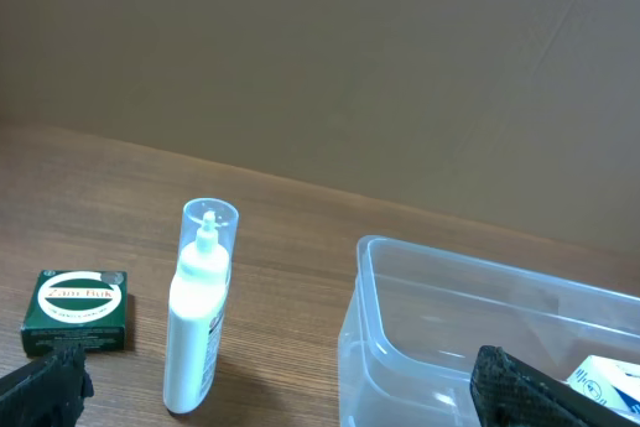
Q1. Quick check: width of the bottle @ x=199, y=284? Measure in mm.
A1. About 29 mm

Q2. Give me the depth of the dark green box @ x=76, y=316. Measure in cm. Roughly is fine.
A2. About 27 cm

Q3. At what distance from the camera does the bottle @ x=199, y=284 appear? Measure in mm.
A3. About 212 mm

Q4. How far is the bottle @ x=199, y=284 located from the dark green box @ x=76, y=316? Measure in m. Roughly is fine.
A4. About 0.12 m

